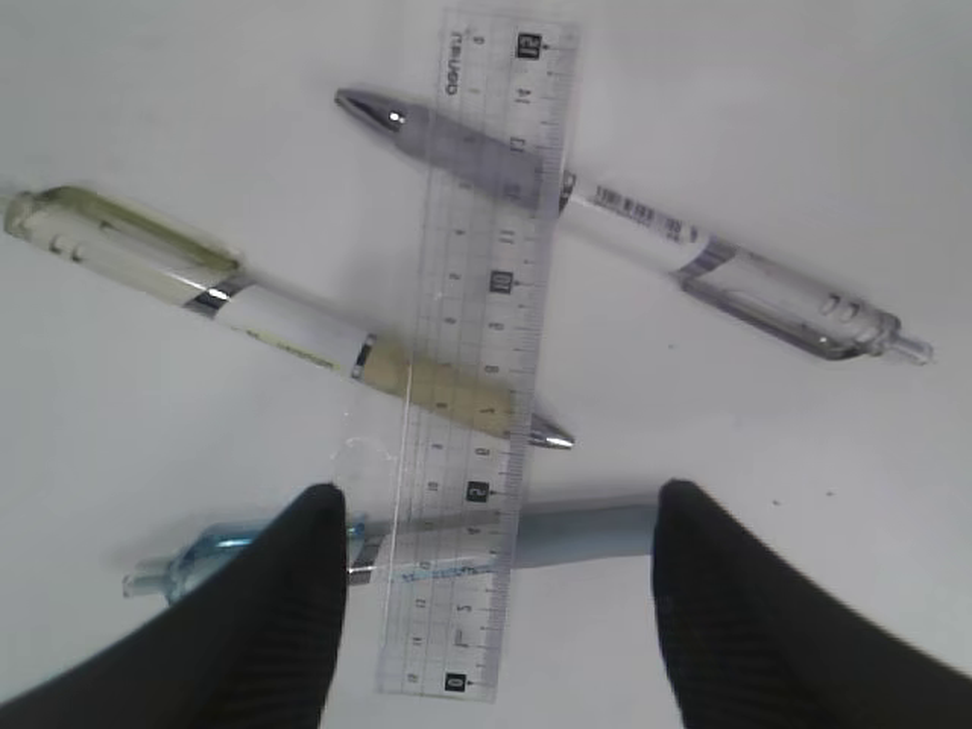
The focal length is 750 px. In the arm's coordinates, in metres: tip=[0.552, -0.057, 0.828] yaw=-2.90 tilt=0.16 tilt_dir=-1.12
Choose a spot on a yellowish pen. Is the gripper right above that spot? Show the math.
Yellowish pen: pixel (289, 327)
Going straight down, the gripper lands at: (504, 433)
Error right in the picture ≈ -0.047 m
Error up in the picture ≈ 0.025 m
Picture right, in the arm's axes = (cos(yaw), sin(yaw)) = (cos(-2.90), sin(-2.90)) = (-0.971, -0.239)
Picture up, in the arm's axes = (-sin(yaw), cos(yaw)) = (0.239, -0.971)
Move = error right · picture right + error up · picture up = -0.047 · (-0.971, -0.239) + 0.025 · (0.239, -0.971) = (0.052, -0.013) m
New position = tip + move = (0.552, -0.057) + (0.052, -0.013) = (0.604, -0.070) m
Distance to move = √(0.052² + (-0.013)²) = 0.054 m
Lined up (within 0.02 m)? 0.054 ≥ 0.02, so no
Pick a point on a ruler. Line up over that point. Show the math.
Ruler: pixel (479, 365)
Going straight down, the gripper lands at: (504, 433)
Error right in the picture ≈ -0.006 m
Error up in the picture ≈ 0.016 m
Picture right, in the arm's axes = (cos(yaw), sin(yaw)) = (cos(-2.90), sin(-2.90)) = (-0.971, -0.239)
Picture up, in the arm's axes = (-sin(yaw), cos(yaw)) = (0.239, -0.971)
Move = error right · picture right + error up · picture up = -0.006 · (-0.971, -0.239) + 0.016 · (0.239, -0.971) = (0.010, -0.014) m
New position = tip + move = (0.552, -0.057) + (0.010, -0.014) = (0.562, -0.071) m
Distance to move = √(0.010² + (-0.014)²) = 0.017 m
Lined up before the move (within 0.02 m)? 0.017 < 0.02, so yes
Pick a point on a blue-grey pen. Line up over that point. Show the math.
Blue-grey pen: pixel (456, 550)
Going straight down, the gripper lands at: (504, 433)
Error right in the picture ≈ -0.011 m
Error up in the picture ≈ -0.028 m
Picture right, in the arm's axes = (cos(yaw), sin(yaw)) = (cos(-2.90), sin(-2.90)) = (-0.971, -0.239)
Picture up, in the arm's axes = (-sin(yaw), cos(yaw)) = (0.239, -0.971)
Move = error right · picture right + error up · picture up = -0.011 · (-0.971, -0.239) + (-0.028) · (0.239, -0.971) = (0.004, 0.030) m
New position = tip + move = (0.552, -0.057) + (0.004, 0.030) = (0.556, -0.027) m
Distance to move = √(0.004² + 0.030²) = 0.030 m
Lined up before the move (within 0.02 m)? 0.030 ≥ 0.02, so no
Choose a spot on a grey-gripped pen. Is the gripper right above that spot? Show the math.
Grey-gripped pen: pixel (638, 228)
Going straight down, the gripper lands at: (504, 433)
Error right in the picture ≈ 0.028 m
Error up in the picture ≈ 0.047 m
Picture right, in the arm's axes = (cos(yaw), sin(yaw)) = (cos(-2.90), sin(-2.90)) = (-0.971, -0.239)
Picture up, in the arm's axes = (-sin(yaw), cos(yaw)) = (0.239, -0.971)
Move = error right · picture right + error up · picture up = 0.028 · (-0.971, -0.239) + 0.047 · (0.239, -0.971) = (-0.016, -0.052) m
New position = tip + move = (0.552, -0.057) + (-0.016, -0.052) = (0.536, -0.109) m
Distance to move = √((-0.016)² + (-0.052)²) = 0.054 m
Lined up (within 0.02 m)? 0.054 ≥ 0.02, so no
